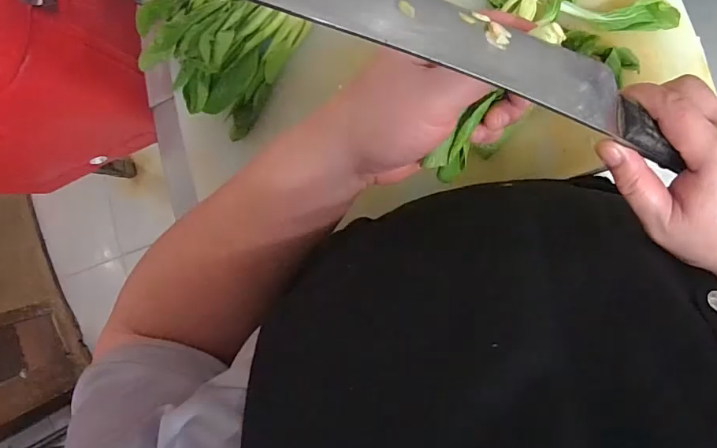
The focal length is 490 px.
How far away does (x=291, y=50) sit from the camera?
1.281ft

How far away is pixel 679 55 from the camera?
0.35m

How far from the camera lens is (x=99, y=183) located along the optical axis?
4.360 feet

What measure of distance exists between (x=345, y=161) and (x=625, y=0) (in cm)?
30.4

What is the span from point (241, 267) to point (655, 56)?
0.37 m

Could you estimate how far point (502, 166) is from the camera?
373 mm

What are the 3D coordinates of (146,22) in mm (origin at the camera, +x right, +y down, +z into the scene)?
(-217, -190, 415)

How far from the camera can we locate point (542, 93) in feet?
0.70

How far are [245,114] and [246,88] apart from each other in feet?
0.08

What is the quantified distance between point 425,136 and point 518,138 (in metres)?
0.17

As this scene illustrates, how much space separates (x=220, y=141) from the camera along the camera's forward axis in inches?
16.59

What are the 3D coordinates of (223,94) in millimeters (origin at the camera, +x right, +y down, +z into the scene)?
(-118, -107, 392)

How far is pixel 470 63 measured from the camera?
7.99 inches

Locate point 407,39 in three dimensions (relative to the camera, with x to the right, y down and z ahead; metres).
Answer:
(0.020, -0.081, 0.201)

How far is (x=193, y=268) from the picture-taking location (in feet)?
0.93

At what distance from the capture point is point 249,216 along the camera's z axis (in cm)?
28.3
